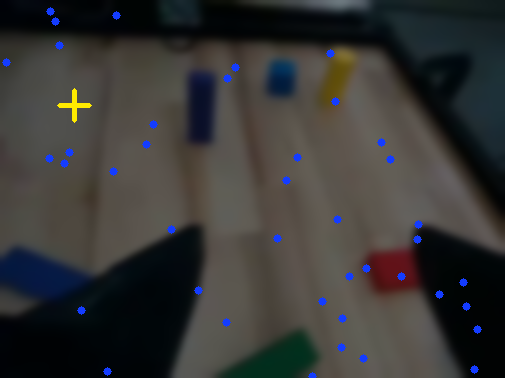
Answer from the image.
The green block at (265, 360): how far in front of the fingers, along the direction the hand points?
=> 3.2 inches.
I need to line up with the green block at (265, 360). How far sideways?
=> Left: 0.7 inches.
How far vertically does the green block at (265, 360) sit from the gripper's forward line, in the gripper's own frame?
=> Down: 5.3 inches.
